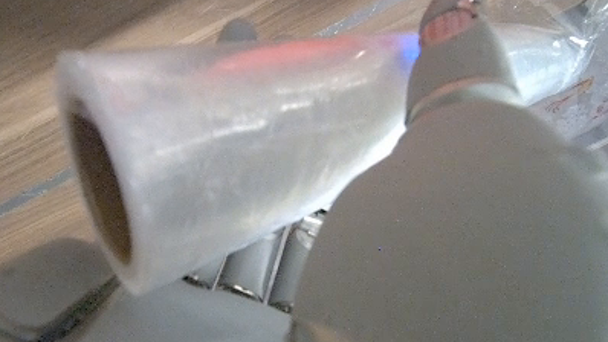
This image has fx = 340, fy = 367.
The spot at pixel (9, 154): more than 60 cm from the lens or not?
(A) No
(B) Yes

A

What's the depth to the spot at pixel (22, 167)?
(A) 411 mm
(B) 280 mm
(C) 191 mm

B

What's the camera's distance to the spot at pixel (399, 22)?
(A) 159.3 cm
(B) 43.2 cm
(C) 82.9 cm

B

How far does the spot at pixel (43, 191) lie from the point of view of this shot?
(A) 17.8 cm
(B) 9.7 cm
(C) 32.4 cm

C

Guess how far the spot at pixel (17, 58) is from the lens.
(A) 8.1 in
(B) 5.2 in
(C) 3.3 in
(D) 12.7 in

A

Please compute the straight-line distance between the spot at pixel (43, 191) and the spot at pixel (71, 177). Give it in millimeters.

31 mm.

